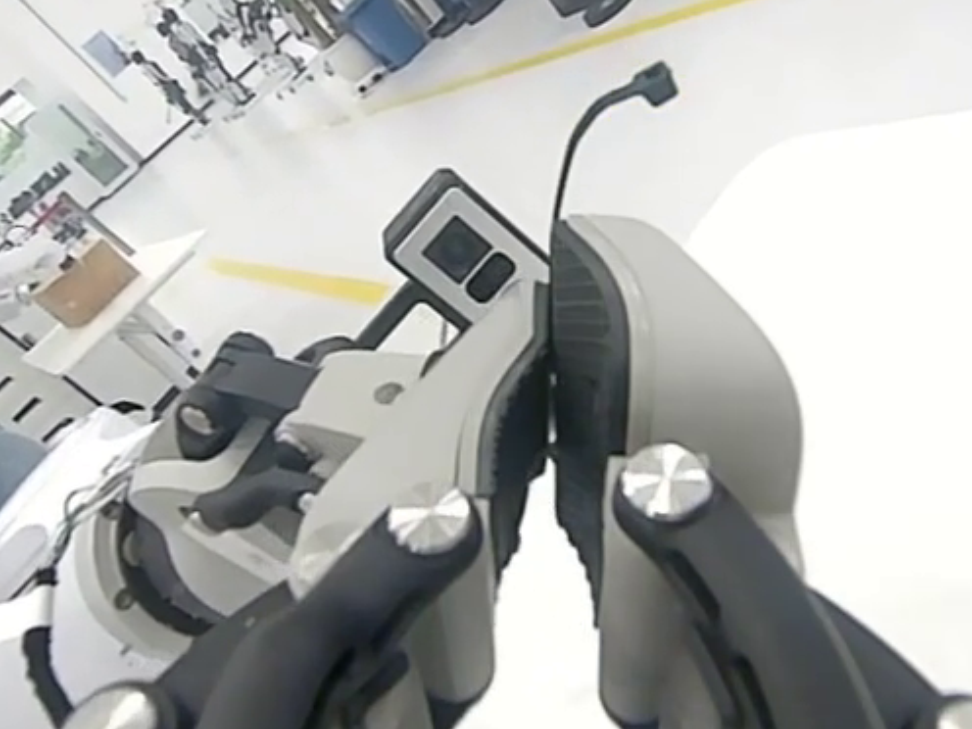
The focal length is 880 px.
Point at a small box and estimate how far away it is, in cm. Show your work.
Pixel: (100, 273)
Endpoints: (51, 317), (122, 256)
Size in pixels = sqrt((122 - 51)**2 + (317 - 256)**2) = 94 px
Physical size ~ 27.6 cm
Distance from the camera = focal length * physical size / size in pixels = 880 * 27.6 / 94 = 258.4 cm
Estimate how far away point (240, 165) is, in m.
5.678
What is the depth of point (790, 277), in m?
0.571
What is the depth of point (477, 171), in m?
3.357
